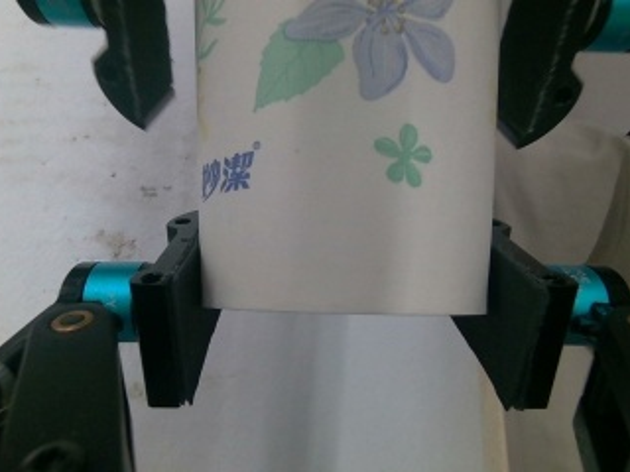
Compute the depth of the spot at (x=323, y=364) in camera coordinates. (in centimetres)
19.8 cm.

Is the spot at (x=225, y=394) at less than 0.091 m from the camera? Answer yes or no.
No.

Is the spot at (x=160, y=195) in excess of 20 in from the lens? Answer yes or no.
No.

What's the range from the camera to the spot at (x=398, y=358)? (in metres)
0.202 m.

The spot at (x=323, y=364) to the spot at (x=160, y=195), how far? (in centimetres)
11.6 cm.

